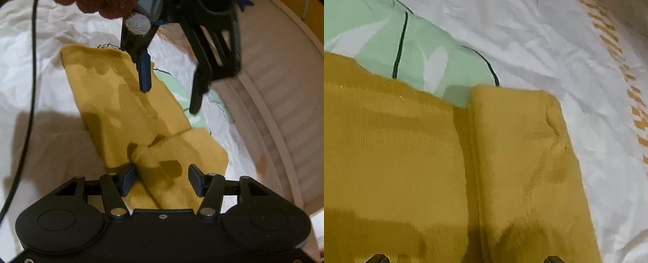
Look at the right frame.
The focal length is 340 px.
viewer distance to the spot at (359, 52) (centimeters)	25.5
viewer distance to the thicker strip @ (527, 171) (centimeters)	25.1
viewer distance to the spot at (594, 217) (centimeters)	32.1
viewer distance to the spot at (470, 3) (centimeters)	38.3
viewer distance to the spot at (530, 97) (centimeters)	30.4
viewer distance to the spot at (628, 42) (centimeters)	72.9
